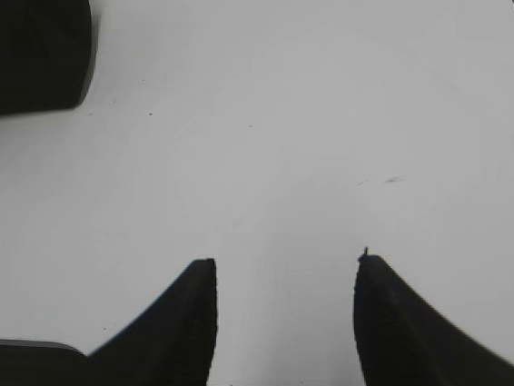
Aiming the end effector at the bag at pixel [41, 50] requires, in the camera image, a move up.
With the gripper as reference, the bag at pixel [41, 50] sits to the left.
In the pointing direction, the distance still to close between the jaws and the bag at pixel [41, 50] is 8.4 inches.
